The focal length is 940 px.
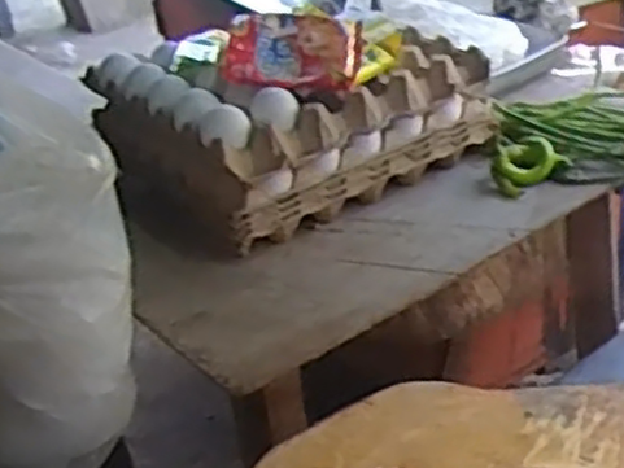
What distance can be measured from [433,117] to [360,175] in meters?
0.095

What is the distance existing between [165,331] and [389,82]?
30.4 cm

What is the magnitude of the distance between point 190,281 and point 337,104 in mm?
202

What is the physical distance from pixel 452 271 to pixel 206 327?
0.660 feet

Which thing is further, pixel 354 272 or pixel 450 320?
pixel 450 320

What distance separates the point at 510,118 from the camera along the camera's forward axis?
3.095 ft

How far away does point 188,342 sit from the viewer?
0.753 meters

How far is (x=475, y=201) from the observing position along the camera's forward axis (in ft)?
2.845

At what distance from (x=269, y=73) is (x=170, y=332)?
0.801 ft

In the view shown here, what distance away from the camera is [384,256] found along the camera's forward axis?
2.676ft

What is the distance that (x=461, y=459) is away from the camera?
66.2 centimetres

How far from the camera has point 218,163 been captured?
0.804 m

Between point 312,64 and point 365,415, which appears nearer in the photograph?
point 365,415

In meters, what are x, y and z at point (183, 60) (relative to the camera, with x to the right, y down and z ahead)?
(-0.113, -0.160, 0.917)

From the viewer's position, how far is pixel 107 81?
3.166 ft

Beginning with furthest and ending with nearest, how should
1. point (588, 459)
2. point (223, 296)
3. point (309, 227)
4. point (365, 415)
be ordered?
point (309, 227) → point (223, 296) → point (365, 415) → point (588, 459)

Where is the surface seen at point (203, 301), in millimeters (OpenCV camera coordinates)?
(-83, 54, 790)

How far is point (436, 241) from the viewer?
0.809 metres

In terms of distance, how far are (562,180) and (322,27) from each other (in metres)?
0.266

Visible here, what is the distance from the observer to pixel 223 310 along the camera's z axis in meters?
0.780

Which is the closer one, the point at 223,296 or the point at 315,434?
the point at 315,434

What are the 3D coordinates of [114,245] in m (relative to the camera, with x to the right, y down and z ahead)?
(-0.140, 0.009, 0.739)

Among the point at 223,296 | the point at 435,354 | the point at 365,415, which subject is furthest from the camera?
the point at 435,354
